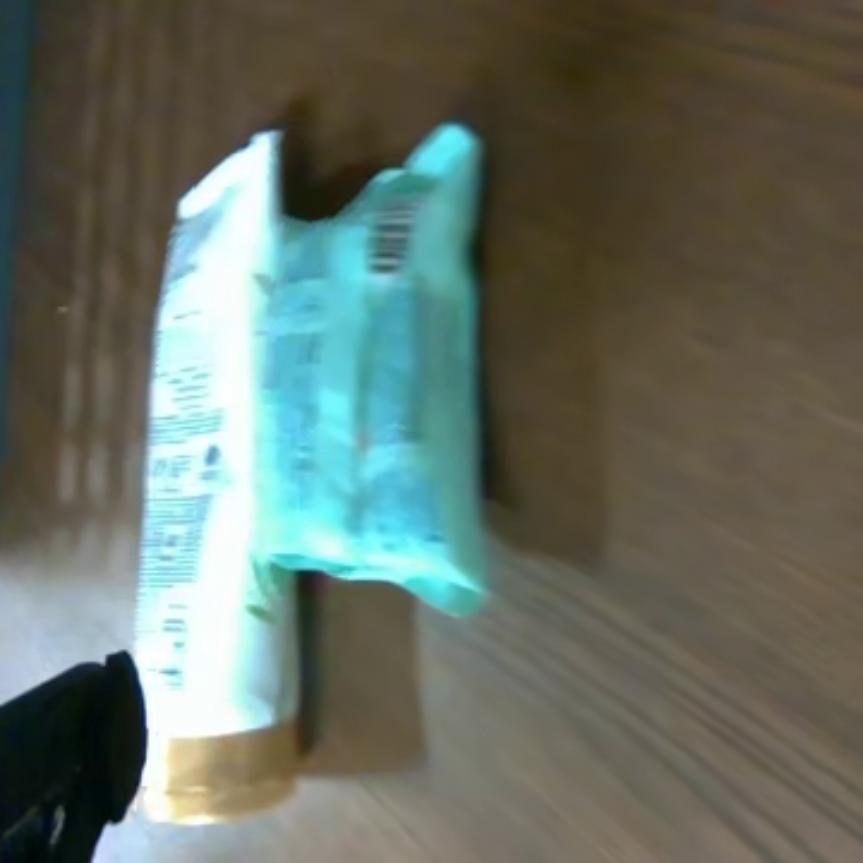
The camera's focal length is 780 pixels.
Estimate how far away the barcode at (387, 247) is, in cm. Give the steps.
Real size: about 2.2 cm
Opposite edges: (381, 275), (399, 200)
Size in the image = sqrt((399 - 381)^2 + (275 - 200)^2) = 77 px
Distance = focal length * real size / size in the image = 780 * 2.2 / 77 = 22.3 cm
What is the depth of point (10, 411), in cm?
38.3
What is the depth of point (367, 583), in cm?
25.2
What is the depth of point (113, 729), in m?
0.10
